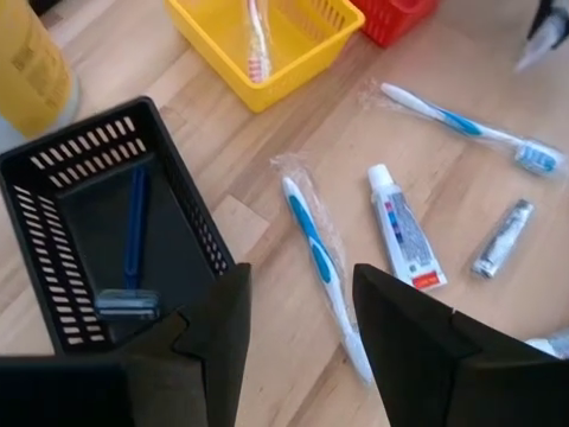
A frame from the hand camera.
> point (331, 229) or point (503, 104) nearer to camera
point (331, 229)
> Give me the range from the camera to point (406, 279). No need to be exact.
29 cm
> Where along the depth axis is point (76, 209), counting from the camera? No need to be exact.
29 cm
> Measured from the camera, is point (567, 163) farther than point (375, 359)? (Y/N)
Y
